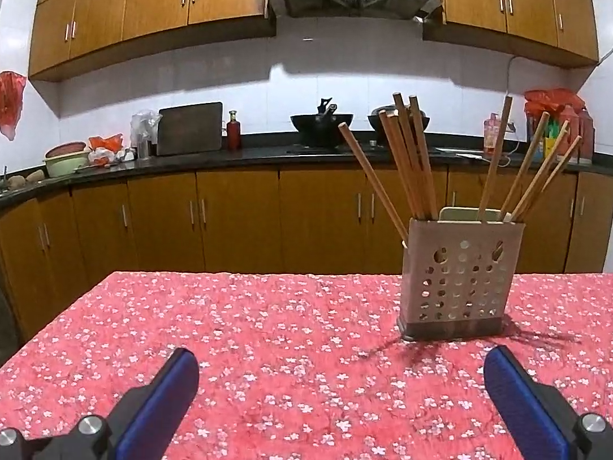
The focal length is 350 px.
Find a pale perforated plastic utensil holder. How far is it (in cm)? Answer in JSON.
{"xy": [458, 265], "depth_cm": 35.8}
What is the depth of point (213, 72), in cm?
175.6
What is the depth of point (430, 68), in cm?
183.2
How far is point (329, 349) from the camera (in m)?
0.37
